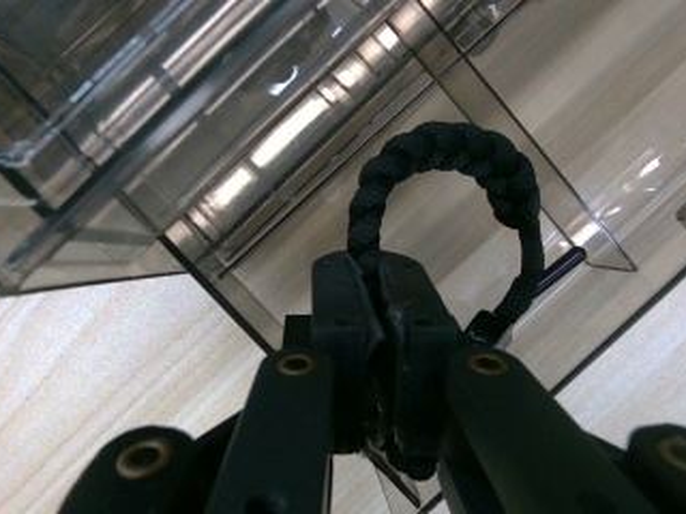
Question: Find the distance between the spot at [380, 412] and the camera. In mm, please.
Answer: 88 millimetres

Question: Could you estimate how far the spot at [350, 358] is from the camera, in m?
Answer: 0.079 metres

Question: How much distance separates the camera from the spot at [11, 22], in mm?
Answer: 150 millimetres

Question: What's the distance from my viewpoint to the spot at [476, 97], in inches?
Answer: 6.2 inches

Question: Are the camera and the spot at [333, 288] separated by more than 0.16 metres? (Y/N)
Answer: N

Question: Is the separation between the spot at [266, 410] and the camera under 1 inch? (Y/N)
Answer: N

